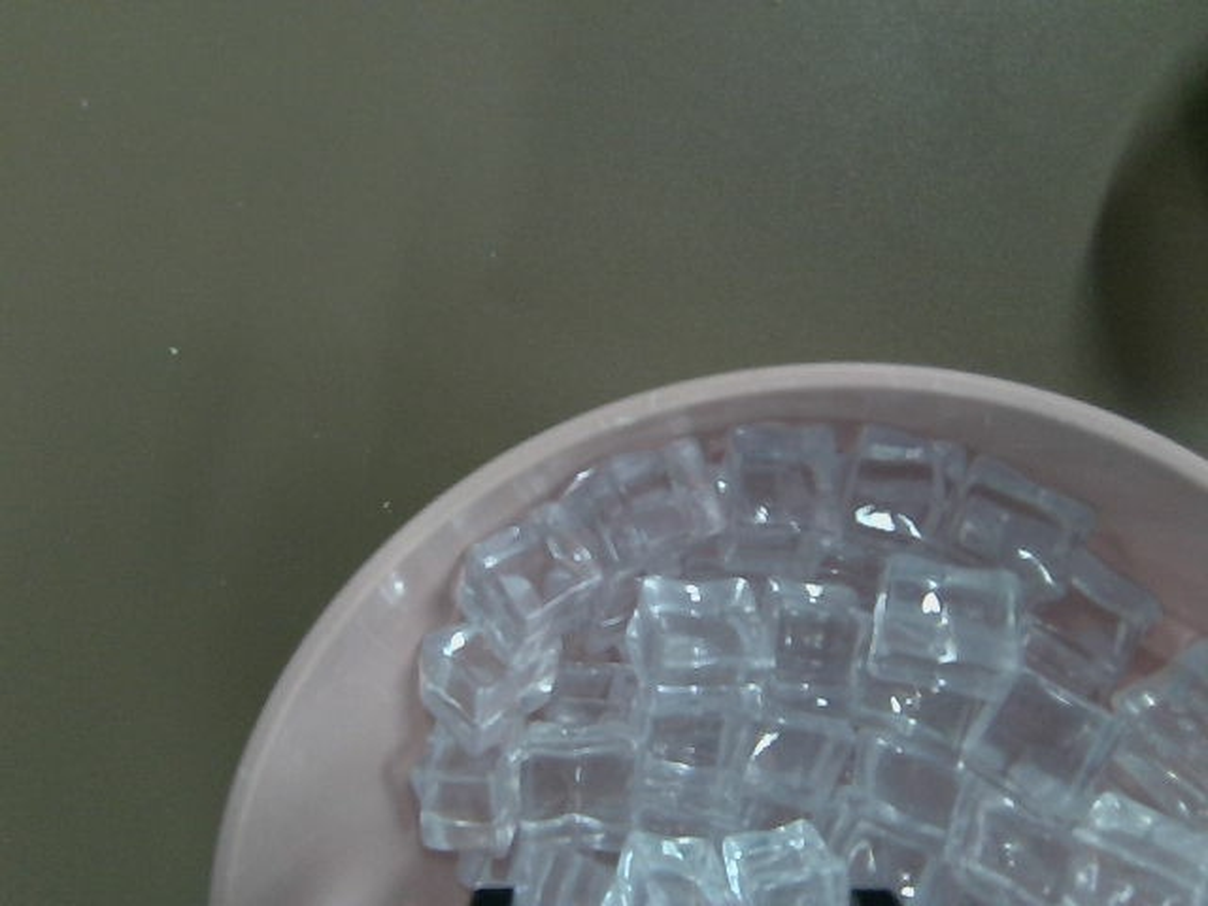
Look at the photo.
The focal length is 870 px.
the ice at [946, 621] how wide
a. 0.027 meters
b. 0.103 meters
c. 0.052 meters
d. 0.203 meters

a

